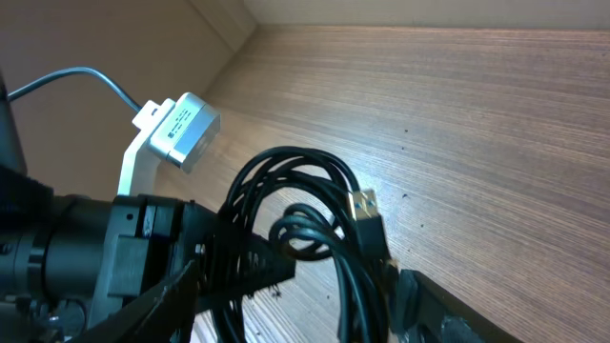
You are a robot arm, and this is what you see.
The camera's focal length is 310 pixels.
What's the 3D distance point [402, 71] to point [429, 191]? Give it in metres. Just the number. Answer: 0.224
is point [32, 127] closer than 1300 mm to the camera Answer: Yes
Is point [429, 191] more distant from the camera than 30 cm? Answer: Yes
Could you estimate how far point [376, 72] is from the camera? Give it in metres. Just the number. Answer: 0.535
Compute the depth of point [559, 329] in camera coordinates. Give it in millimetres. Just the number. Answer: 265
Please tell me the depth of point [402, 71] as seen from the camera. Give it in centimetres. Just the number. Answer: 50.5
